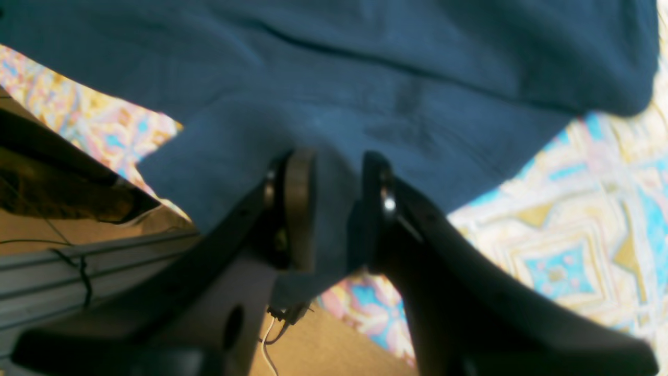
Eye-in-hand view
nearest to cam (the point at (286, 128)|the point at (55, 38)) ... The point at (286, 128)
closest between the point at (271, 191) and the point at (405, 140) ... The point at (271, 191)
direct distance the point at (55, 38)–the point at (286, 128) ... 273 mm
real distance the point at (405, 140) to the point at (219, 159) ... 127 mm
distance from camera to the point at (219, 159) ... 202 mm
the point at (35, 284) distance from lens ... 206 mm
